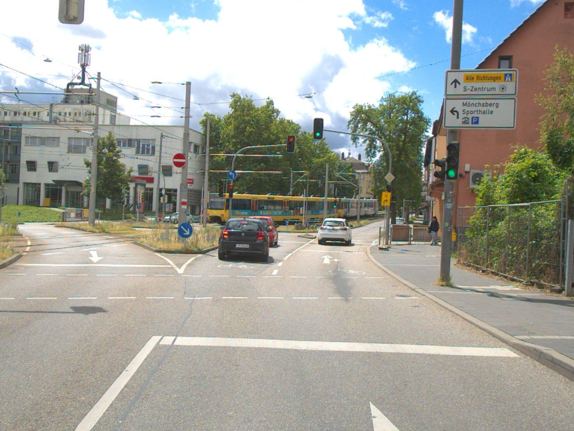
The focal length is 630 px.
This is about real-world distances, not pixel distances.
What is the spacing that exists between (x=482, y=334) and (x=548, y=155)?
44.2 feet

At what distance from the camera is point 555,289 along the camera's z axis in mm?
13884

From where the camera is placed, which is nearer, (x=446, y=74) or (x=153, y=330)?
(x=153, y=330)

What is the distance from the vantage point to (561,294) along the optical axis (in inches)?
528

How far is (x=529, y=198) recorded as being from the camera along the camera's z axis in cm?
1785

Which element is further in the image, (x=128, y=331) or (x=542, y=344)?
(x=128, y=331)

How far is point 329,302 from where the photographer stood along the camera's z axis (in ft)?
37.9

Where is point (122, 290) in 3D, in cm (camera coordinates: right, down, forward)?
(-328, 141, 1238)

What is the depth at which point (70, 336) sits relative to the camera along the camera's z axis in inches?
305

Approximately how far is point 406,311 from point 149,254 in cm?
1364

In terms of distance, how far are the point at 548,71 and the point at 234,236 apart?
1547cm

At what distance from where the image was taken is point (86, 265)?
17.4 meters

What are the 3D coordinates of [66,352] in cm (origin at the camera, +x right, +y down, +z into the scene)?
(-244, 144, 685)

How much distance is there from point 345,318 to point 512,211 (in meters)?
9.14

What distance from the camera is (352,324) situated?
30.4ft

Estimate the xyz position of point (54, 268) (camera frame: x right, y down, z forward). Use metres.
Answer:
(-6.13, 1.32, 16.34)

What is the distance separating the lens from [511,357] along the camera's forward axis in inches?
291

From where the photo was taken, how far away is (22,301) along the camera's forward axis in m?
10.6

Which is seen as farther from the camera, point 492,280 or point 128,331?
point 492,280

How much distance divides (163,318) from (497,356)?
4.66 meters

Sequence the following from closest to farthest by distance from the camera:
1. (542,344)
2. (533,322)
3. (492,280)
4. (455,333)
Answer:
(542,344)
(455,333)
(533,322)
(492,280)

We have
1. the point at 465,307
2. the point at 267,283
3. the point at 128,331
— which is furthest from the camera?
the point at 267,283

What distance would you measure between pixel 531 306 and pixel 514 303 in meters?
0.41
